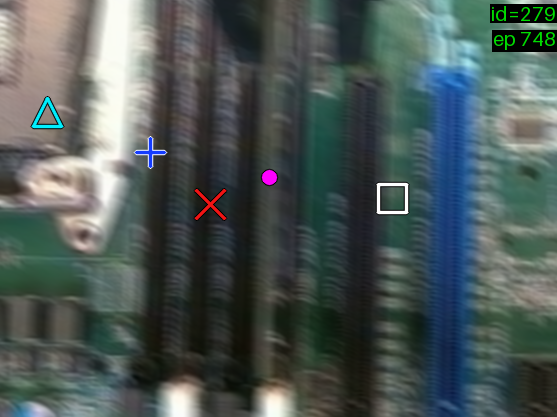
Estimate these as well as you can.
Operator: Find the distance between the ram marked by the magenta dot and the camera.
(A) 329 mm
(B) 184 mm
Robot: B
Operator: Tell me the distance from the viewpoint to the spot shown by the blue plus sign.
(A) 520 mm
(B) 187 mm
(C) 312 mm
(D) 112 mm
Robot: B
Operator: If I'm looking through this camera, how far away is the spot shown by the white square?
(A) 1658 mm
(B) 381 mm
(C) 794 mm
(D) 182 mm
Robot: D
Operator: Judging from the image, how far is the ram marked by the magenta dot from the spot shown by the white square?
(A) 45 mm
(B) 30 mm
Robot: B
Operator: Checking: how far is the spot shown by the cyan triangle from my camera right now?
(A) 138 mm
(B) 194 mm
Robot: B
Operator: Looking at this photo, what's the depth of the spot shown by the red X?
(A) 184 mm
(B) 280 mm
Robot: A
